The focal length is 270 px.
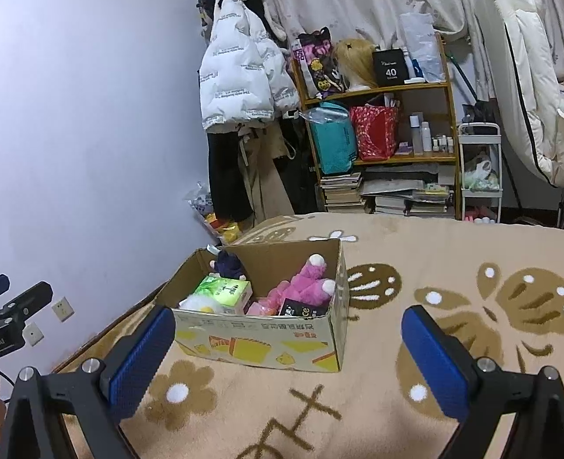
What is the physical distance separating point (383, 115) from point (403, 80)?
185mm

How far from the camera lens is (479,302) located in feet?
1.014

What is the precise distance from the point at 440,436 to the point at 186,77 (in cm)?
167.1

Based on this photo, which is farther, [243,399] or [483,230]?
[483,230]

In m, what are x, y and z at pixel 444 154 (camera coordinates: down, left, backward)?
(-0.333, -0.717, -1.009)

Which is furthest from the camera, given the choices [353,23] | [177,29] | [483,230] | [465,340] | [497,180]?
[177,29]

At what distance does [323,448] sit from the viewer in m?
0.207

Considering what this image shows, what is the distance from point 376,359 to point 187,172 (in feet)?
4.310

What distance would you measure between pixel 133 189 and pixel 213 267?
0.957 meters

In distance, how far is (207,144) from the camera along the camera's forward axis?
1.433 meters

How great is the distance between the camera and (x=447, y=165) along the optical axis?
1.032 metres

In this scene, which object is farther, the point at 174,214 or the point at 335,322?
the point at 174,214

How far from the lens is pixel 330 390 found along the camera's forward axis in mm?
274

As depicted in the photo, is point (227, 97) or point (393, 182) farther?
point (393, 182)

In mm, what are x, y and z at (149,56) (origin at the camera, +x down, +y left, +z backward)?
(-895, 698, -1074)

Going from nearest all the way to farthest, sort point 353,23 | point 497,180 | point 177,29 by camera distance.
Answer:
point 497,180 → point 353,23 → point 177,29

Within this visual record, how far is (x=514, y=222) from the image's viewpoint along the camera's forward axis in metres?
0.970

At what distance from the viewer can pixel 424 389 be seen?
23.5cm

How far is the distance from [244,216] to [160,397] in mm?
1084

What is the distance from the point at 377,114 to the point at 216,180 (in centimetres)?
79.3

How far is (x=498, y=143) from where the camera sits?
0.778 m

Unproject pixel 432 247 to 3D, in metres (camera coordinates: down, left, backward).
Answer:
(0.035, -0.290, -0.465)

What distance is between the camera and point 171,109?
123.9 cm
